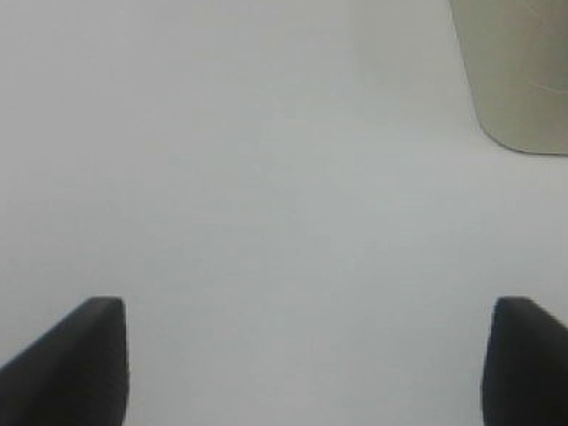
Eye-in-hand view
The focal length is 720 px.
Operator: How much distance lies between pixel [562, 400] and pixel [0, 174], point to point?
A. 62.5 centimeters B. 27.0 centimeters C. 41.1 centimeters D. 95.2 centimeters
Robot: C.
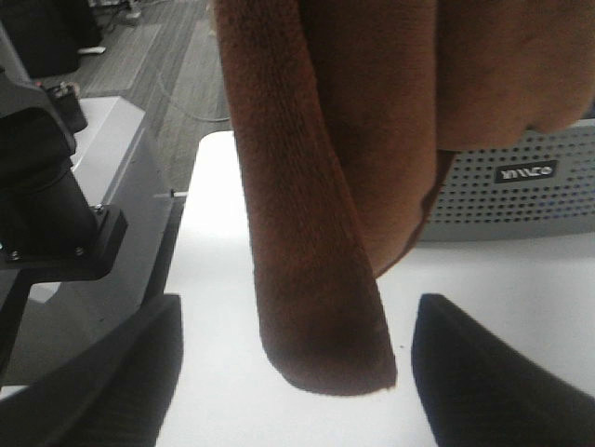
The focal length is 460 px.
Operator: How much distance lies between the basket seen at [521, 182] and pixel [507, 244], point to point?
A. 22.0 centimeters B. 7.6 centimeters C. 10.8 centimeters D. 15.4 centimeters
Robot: B.
